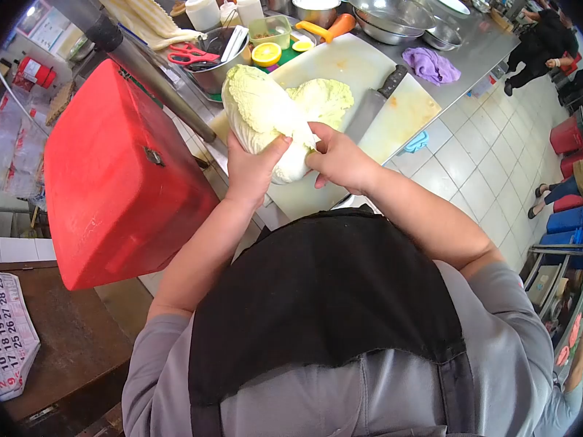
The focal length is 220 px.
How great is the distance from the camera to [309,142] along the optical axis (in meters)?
0.315

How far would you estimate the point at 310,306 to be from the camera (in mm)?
180

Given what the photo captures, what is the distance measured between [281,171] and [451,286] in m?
0.269

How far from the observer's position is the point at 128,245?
459mm

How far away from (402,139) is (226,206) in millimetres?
404

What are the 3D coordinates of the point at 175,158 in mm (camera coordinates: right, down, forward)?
(-370, -192, 626)

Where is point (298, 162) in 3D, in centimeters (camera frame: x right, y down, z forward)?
(1.0, -8.3, 32.6)

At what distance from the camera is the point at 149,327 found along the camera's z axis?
0.216m

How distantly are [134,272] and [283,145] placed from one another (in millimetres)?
663

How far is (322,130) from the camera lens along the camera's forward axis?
0.328 metres

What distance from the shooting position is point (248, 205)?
0.315 meters

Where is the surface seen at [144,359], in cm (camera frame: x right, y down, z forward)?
(-16.2, 15.2, 16.8)

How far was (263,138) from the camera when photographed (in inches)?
11.77

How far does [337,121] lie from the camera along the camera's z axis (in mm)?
443

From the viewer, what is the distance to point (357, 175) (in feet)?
0.932

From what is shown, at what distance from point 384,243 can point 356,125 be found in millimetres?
297
